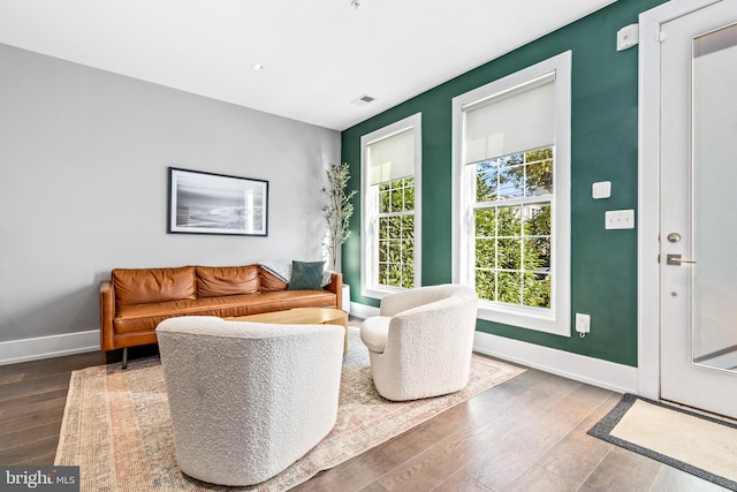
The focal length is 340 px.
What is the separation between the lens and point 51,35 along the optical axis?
287 cm

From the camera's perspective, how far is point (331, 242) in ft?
16.7

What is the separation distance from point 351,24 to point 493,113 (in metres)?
1.52

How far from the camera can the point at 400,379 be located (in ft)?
7.14

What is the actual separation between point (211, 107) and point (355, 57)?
6.52 ft

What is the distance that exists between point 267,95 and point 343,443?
3.72 meters

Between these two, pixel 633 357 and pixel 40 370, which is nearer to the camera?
pixel 633 357

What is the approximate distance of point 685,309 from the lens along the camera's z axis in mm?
2162

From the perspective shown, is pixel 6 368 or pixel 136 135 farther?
pixel 136 135

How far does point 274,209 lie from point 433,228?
2.17 meters

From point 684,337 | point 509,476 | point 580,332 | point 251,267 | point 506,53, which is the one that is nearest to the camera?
point 509,476

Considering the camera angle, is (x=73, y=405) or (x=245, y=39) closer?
(x=73, y=405)

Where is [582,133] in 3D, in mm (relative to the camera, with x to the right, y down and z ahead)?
(1653, -873, 2617)

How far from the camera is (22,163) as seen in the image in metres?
3.07

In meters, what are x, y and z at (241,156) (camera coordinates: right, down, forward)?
(-1.61, -1.14, 4.28)

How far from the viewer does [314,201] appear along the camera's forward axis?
4926 mm

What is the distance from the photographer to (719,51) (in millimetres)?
2074

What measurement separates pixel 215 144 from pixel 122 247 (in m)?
1.54

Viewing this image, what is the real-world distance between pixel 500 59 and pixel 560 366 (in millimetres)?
2753

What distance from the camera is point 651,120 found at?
2281mm

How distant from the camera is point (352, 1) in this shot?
2.43 m

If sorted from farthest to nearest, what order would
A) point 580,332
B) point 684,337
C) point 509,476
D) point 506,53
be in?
point 506,53, point 580,332, point 684,337, point 509,476

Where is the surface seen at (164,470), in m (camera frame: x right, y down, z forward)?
(-0.93, 1.02, 1.54)
